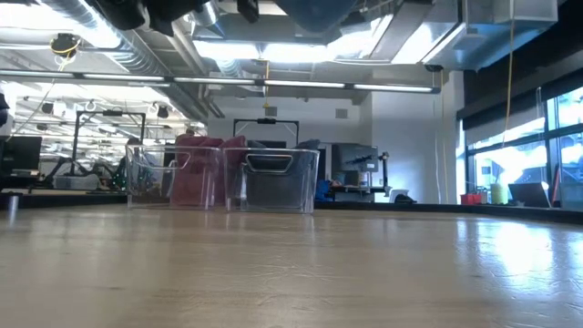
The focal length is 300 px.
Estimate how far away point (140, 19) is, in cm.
46.2
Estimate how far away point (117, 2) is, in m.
0.416
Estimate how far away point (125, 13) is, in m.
0.426
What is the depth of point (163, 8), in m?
0.442
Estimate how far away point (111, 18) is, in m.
0.440
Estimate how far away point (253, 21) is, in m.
0.483
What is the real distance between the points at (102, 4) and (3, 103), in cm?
19.4
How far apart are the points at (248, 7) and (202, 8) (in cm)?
6.8
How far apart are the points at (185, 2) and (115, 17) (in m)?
0.105
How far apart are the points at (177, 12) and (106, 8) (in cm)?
9.4
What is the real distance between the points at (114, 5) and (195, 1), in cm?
10.9
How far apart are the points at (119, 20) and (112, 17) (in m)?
0.009
